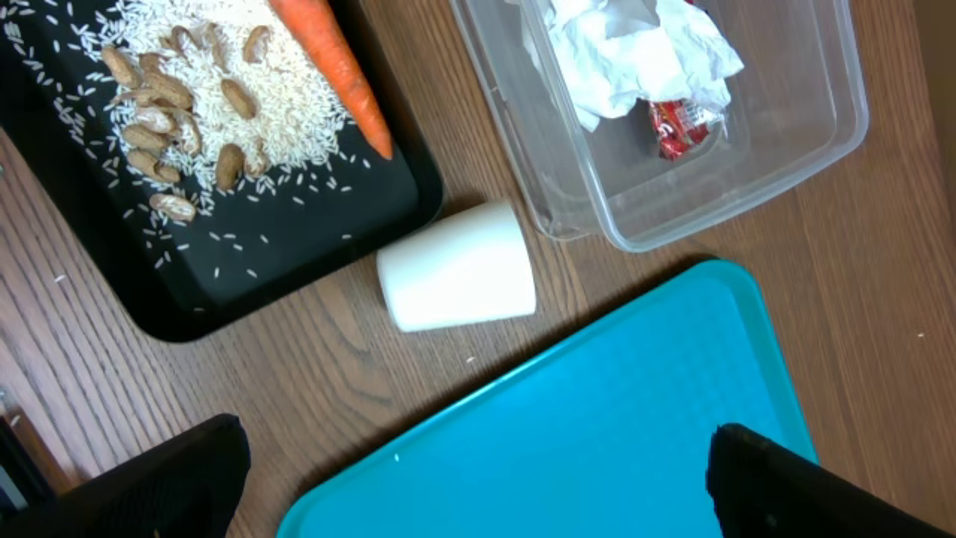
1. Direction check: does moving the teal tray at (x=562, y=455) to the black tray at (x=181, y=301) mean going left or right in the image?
left
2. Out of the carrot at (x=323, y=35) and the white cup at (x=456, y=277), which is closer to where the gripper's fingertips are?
the white cup
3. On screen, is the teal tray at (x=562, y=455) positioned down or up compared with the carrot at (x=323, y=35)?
down
